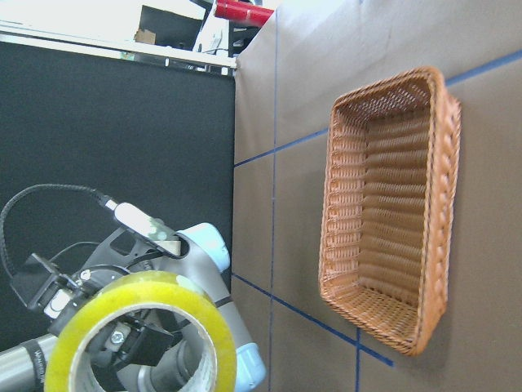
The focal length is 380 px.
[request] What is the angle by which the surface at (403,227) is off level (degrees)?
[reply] 1 deg
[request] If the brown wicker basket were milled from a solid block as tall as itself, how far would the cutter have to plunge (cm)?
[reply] 6.2 centimetres
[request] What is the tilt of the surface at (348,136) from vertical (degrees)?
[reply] 17 deg
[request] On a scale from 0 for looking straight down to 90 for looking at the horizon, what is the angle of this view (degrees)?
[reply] 70 deg
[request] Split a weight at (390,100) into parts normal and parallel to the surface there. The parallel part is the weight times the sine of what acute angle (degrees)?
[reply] 70 deg
